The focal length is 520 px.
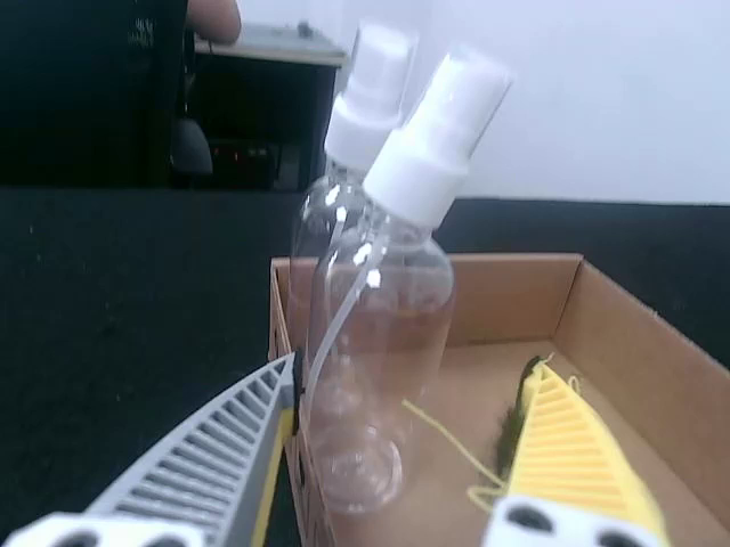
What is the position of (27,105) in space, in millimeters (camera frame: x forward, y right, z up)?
(561, -349, 175)

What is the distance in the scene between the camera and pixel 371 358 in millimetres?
158

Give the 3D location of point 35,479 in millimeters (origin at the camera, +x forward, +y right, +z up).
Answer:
(188, -114, -77)

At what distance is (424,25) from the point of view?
5.127 ft

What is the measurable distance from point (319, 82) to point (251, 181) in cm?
41.0

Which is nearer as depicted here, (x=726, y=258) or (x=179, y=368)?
(x=179, y=368)

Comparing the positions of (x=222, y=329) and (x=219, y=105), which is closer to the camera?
(x=222, y=329)

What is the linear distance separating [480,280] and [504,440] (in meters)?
0.076

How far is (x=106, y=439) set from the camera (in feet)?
0.682

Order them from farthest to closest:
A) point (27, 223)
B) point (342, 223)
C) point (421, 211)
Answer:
point (27, 223) > point (342, 223) > point (421, 211)

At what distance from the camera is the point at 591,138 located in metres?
0.971

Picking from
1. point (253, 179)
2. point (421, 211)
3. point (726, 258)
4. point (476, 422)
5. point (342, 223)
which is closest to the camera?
point (421, 211)

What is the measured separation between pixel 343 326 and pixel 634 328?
158 millimetres

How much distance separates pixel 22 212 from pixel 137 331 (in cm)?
17.7

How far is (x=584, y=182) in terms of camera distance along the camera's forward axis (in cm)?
99.4

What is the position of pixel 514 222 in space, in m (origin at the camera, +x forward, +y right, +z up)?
(0.483, 0.152, 0.042)

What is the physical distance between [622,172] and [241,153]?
1247 millimetres

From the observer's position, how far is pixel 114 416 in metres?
0.219

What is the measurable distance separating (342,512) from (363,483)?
0.013m

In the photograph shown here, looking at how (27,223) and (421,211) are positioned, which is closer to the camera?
(421,211)

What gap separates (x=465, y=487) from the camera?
0.207 m

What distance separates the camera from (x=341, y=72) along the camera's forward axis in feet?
5.659

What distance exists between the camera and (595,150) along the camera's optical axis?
0.962 meters
